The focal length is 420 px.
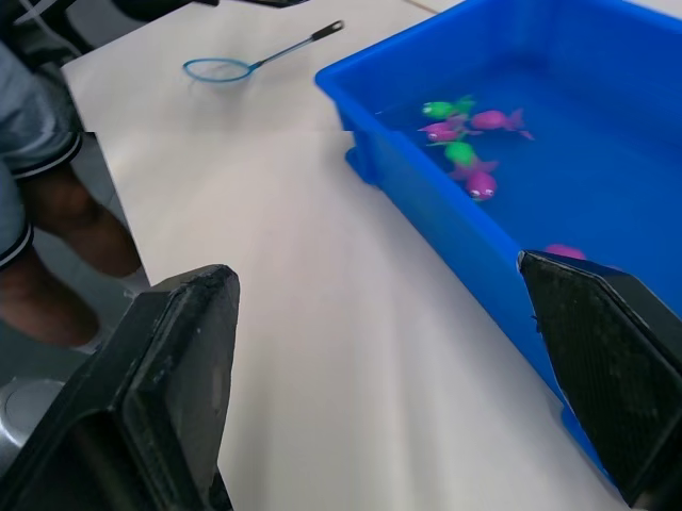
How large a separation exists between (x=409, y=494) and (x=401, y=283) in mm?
116

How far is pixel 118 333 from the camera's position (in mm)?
62

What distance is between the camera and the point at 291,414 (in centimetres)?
23.1

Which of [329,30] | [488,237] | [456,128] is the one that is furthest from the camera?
[329,30]

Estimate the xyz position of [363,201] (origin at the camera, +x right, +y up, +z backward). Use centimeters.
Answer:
(1.7, 3.6, -30.3)

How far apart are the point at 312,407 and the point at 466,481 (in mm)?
86

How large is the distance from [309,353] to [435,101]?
0.686 feet

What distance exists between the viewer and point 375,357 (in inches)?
9.44

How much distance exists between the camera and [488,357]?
224 mm

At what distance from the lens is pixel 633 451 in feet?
0.206

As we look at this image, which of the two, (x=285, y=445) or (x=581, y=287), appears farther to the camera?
(x=285, y=445)

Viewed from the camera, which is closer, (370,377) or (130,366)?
(130,366)

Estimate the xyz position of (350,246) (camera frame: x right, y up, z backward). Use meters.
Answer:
(0.006, 0.004, -0.287)

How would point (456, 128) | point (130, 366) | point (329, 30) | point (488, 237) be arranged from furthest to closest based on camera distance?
point (329, 30), point (456, 128), point (488, 237), point (130, 366)

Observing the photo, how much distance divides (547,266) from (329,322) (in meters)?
0.184

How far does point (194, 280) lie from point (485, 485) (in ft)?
0.577

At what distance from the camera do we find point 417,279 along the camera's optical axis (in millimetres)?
261

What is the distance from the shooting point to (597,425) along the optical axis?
0.071 meters

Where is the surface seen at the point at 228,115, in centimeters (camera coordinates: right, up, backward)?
(-11.0, 13.4, -40.9)

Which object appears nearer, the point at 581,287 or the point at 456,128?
the point at 581,287

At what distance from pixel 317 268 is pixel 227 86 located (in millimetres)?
262

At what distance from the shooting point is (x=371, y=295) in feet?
0.862

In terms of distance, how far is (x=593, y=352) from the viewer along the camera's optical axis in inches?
2.80
